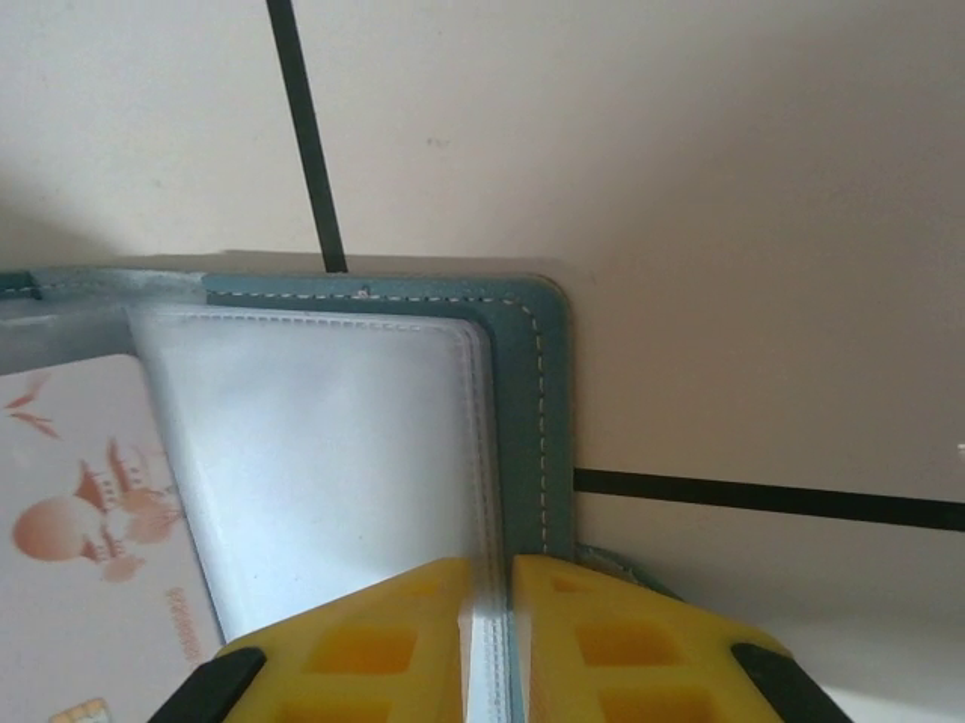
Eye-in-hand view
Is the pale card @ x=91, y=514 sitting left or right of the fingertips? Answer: Left
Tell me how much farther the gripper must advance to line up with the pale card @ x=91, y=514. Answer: Around 0.8 centimeters
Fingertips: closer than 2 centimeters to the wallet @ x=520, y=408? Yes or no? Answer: No
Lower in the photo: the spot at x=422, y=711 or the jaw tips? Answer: The spot at x=422, y=711
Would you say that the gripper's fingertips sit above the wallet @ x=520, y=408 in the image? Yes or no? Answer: No
